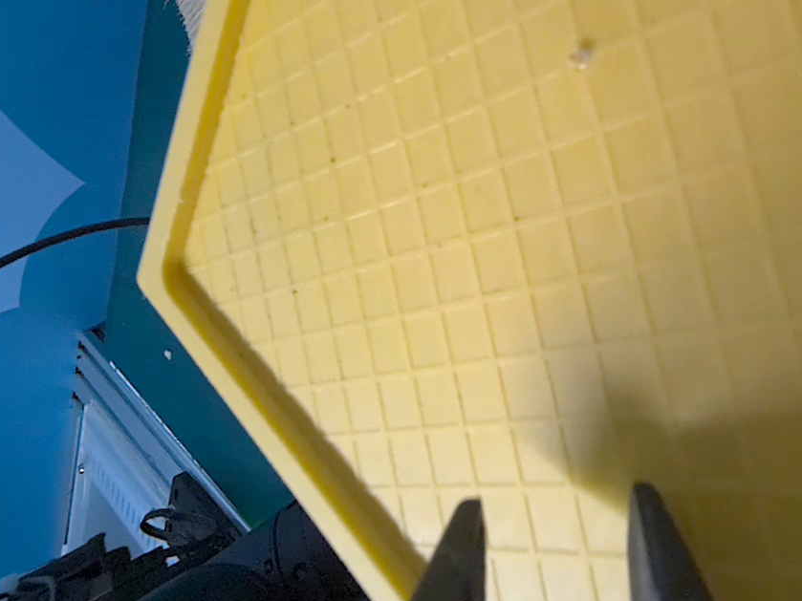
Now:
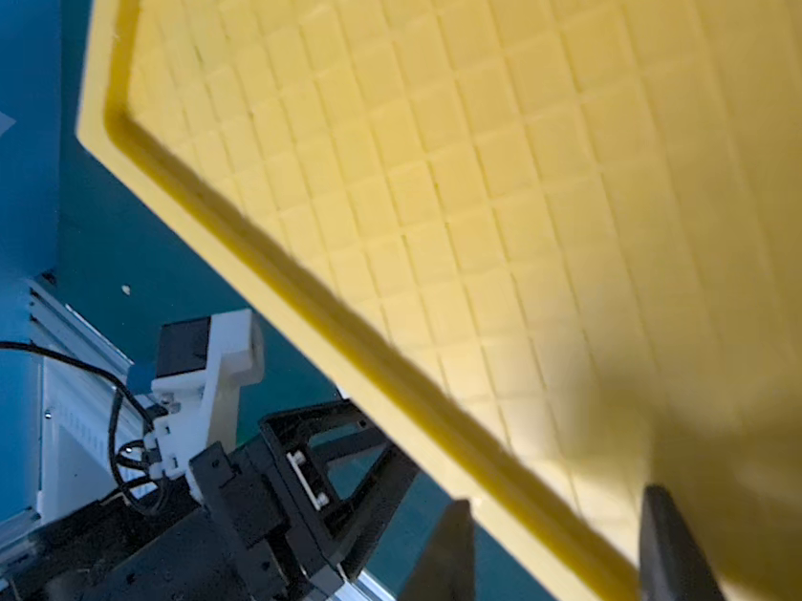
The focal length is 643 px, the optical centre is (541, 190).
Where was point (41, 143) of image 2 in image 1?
[105, 205]
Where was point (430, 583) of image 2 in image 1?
on the gripper
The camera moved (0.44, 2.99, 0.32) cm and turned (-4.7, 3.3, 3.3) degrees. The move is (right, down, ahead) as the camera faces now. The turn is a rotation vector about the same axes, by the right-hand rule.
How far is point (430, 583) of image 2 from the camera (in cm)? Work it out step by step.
Match in image 1: it moves with the camera, so can't triangulate
Estimated depth ~ 7.9 cm
